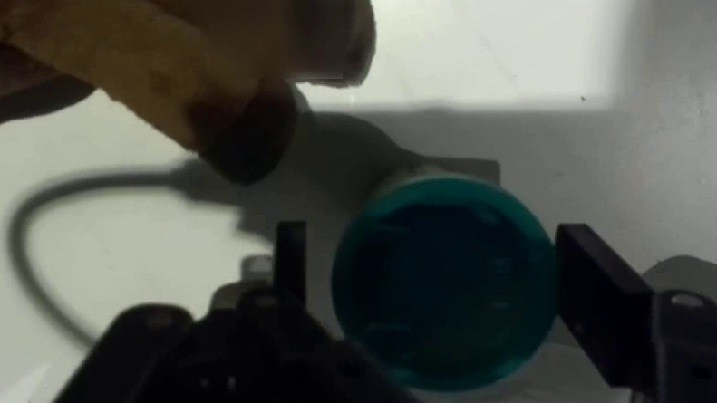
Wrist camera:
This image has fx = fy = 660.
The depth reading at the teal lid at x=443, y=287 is 15.4 cm.
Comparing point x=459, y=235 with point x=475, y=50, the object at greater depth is point x=475, y=50.
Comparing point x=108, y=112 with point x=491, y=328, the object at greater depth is point x=108, y=112.
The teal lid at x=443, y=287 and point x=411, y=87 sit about 6.7 cm from each other.
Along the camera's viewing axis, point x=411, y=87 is 19.5 cm out.
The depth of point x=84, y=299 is 21.5 cm.
